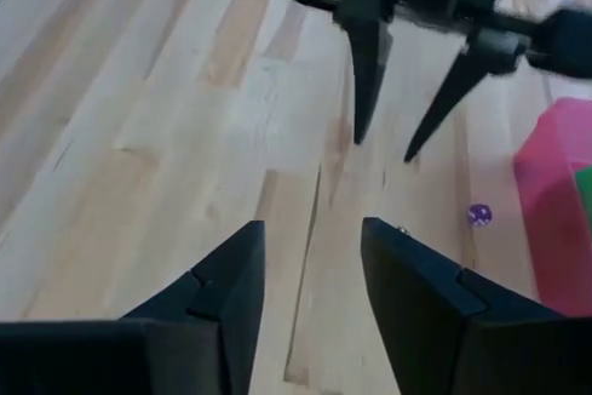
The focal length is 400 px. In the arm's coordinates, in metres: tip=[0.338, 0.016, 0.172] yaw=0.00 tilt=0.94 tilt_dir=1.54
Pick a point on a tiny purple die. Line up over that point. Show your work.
Tiny purple die: pixel (481, 215)
Going straight down, the gripper lands at: (286, 354)
Error right in the picture ≈ 0.156 m
Error up in the picture ≈ 0.102 m
Picture right, in the arm's axes = (cos(yaw), sin(yaw)) = (cos(0.00), sin(0.00)) = (1.000, 0.000)
Picture up, in the arm's axes = (-sin(yaw), cos(yaw)) = (0.000, 1.000)
Move = error right × picture right + error up × picture up = 0.156 × (1.000, 0.000) + 0.102 × (0.000, 1.000) = (0.156, 0.102) m
New position = tip + move = (0.338, 0.016) + (0.156, 0.102) = (0.494, 0.118) m
Distance to move = √(0.156² + 0.102²) = 0.186 m
Lined up to begin with (within 0.02 m)? 0.186 ≥ 0.02, so no
